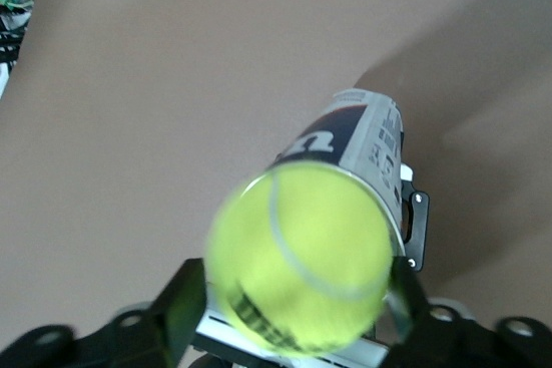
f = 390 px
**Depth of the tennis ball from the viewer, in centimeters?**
Roughly 12.9 cm.

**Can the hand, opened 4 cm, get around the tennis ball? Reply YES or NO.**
NO

